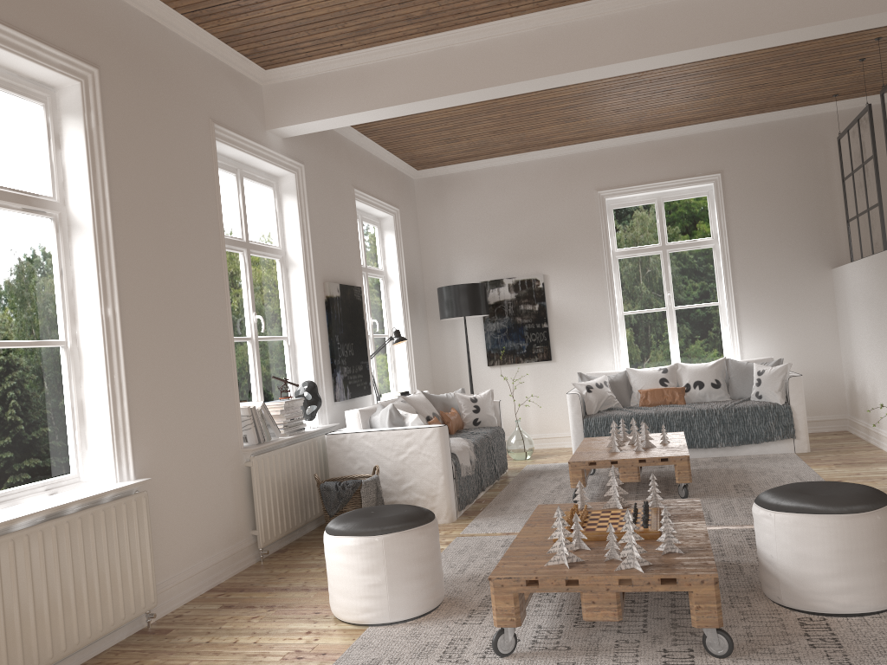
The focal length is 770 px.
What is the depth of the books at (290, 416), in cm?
513.6
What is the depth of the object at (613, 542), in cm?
282.1
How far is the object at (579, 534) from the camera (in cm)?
300.0
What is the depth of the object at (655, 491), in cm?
357.6
